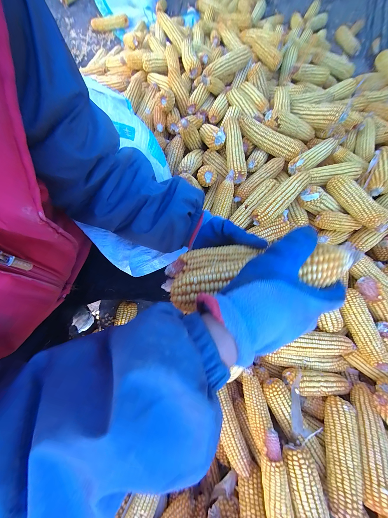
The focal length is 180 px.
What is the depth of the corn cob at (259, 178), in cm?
57.0
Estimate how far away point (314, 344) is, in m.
0.426
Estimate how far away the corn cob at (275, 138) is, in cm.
57.9
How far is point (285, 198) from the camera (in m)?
0.469
